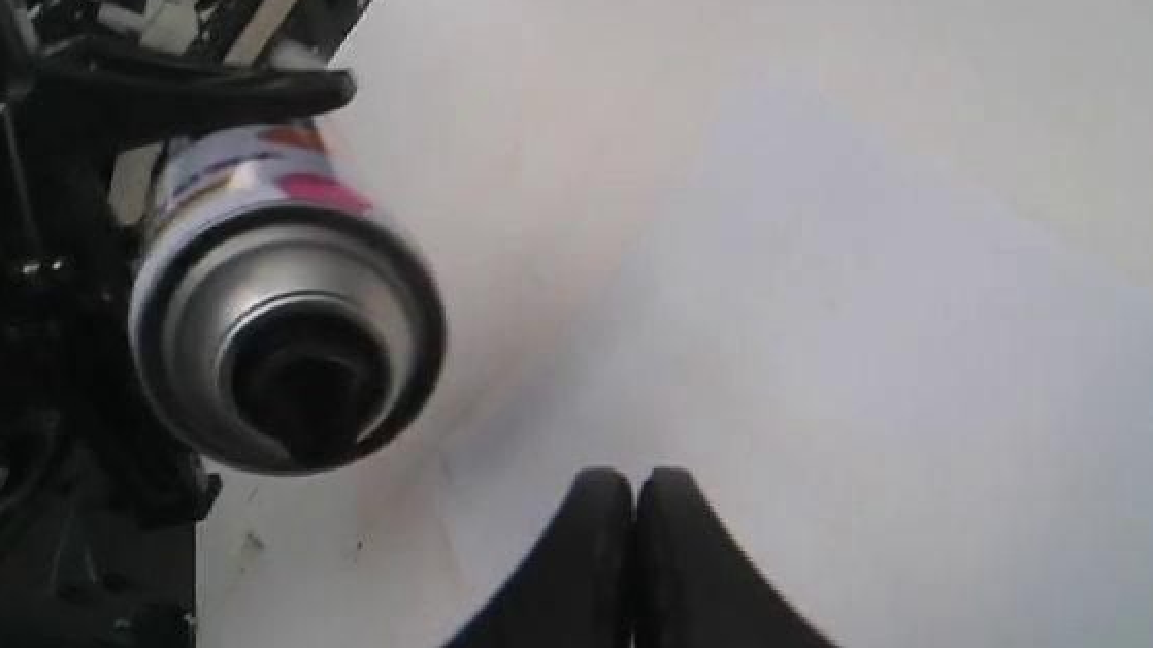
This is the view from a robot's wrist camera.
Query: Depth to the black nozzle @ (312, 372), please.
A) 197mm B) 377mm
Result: A
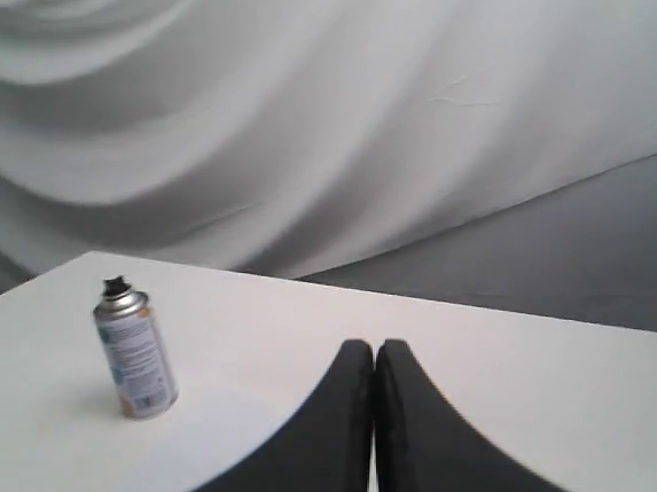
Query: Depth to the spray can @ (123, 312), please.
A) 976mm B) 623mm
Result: B
